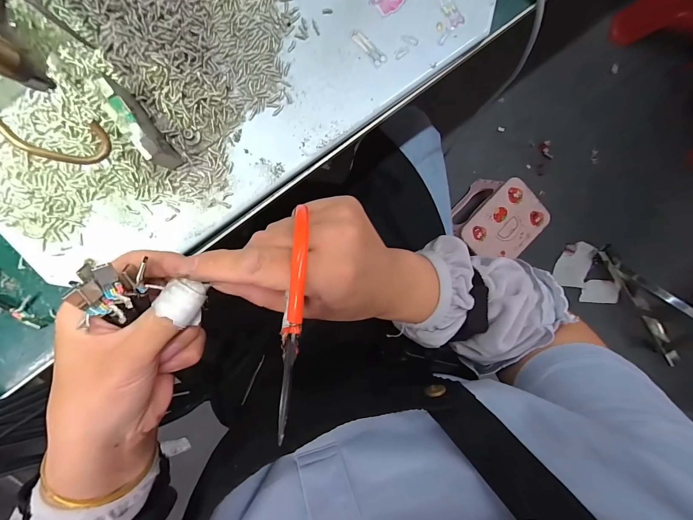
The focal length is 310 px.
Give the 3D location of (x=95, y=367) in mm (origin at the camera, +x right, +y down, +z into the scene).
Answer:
(-124, 53, 154)

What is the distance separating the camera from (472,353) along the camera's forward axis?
255 mm

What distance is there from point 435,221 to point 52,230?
42.6 cm

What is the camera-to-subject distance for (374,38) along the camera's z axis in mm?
223

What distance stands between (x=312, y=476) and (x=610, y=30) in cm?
134.5

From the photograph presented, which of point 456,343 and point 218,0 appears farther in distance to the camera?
point 456,343

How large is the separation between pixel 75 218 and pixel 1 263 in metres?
0.068

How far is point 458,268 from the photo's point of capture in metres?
0.230

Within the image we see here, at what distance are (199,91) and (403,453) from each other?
27.4 centimetres

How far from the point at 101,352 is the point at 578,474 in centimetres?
25.7

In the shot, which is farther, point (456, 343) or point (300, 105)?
point (456, 343)

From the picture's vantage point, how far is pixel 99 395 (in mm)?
152

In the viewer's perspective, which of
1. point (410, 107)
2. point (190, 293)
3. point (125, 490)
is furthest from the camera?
point (410, 107)

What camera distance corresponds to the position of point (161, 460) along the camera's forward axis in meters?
0.221

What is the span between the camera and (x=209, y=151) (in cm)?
21.6

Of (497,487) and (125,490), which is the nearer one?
(497,487)

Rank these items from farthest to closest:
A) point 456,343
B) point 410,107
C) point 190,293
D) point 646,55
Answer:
point 646,55 → point 410,107 → point 456,343 → point 190,293

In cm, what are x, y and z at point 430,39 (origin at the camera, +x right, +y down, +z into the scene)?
(6.1, -16.1, 22.8)

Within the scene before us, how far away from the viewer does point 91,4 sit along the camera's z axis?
0.631ft

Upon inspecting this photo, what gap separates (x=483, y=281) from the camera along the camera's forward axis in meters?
0.253

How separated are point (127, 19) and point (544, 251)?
1.304 meters

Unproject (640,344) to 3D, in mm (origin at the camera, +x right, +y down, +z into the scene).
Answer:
(1079, 311, 1146)

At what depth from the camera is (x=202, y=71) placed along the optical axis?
208 millimetres
